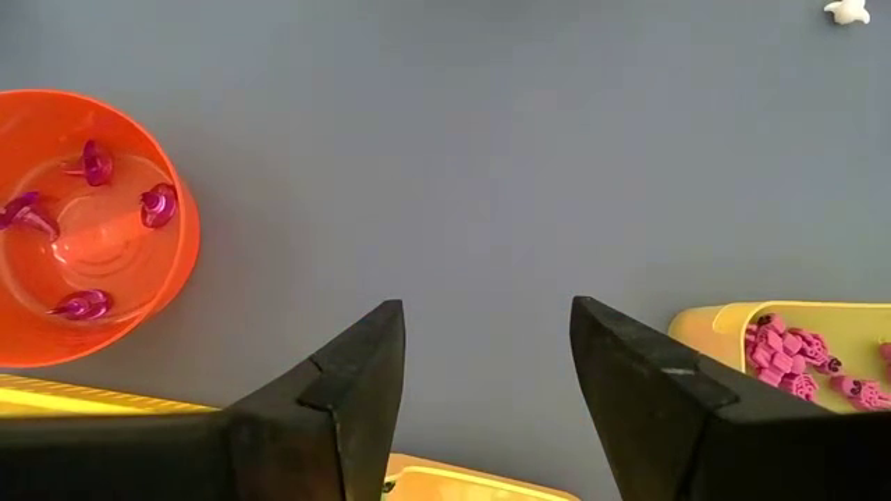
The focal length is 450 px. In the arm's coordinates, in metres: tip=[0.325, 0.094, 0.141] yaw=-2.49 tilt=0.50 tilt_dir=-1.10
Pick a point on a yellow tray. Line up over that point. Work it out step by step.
Yellow tray: at (852, 324)
Spot straight below the gripper: (437, 317)
Error right in the picture: about 0.265 m
Error up in the picture: about -0.006 m
Picture right, in the arm's axes = (cos(yaw), sin(yaw)) = (cos(-2.49), sin(-2.49)) = (-0.795, -0.606)
Picture up, in the arm's axes = (-sin(yaw), cos(yaw)) = (0.606, -0.795)
Move = error right * picture right + error up * picture up = 0.265 * (-0.795, -0.606) + (-0.006) * (0.606, -0.795) = (-0.214, -0.156) m
Goal = tip + move = (0.325, 0.094) + (-0.214, -0.156) = (0.111, -0.062) m
Distance to move = sqrt((-0.214)^2 + (-0.156)^2) = 0.265 m
Lined up to begin with (within 0.02 m)? 0.265 >= 0.02, so no
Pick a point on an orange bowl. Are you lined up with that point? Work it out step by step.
Orange bowl: at (116, 256)
Spot straight below the gripper: (437, 317)
Error right in the picture: about -0.168 m
Error up in the picture: about 0.030 m
Picture right, in the arm's axes = (cos(yaw), sin(yaw)) = (cos(-2.49), sin(-2.49)) = (-0.795, -0.606)
Picture up, in the arm's axes = (-sin(yaw), cos(yaw)) = (0.606, -0.795)
Move = error right * picture right + error up * picture up = -0.168 * (-0.795, -0.606) + 0.030 * (0.606, -0.795) = (0.152, 0.078) m
Goal = tip + move = (0.325, 0.094) + (0.152, 0.078) = (0.477, 0.172) m
Distance to move = sqrt(0.152^2 + 0.078^2) = 0.171 m
Lined up (within 0.02 m)? 0.171 >= 0.02, so no
